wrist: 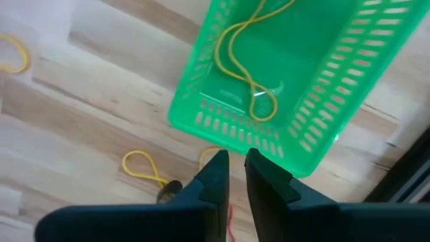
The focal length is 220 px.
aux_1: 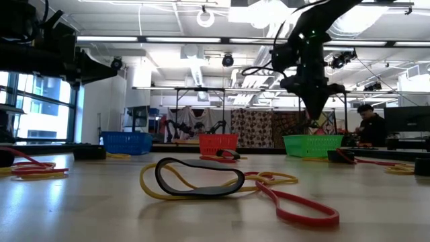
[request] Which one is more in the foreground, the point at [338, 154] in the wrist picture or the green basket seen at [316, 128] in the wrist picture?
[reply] Between the green basket seen at [316, 128] in the wrist picture and the point at [338, 154] in the wrist picture, the nearer to the camera turns out to be the green basket seen at [316, 128] in the wrist picture.
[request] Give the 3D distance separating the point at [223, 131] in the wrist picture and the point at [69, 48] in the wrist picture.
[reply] The distance of the point at [223, 131] in the wrist picture from the point at [69, 48] in the wrist picture is about 15.1 cm.
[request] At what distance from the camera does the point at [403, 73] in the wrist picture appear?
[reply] The point at [403, 73] in the wrist picture is at a depth of 18.8 cm.
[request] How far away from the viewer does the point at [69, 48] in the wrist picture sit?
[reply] The camera is separated from the point at [69, 48] in the wrist picture by 18.5 cm.
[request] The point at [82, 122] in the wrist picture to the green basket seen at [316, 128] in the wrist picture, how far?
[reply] The distance from the point at [82, 122] in the wrist picture to the green basket seen at [316, 128] in the wrist picture is 21.1 cm.
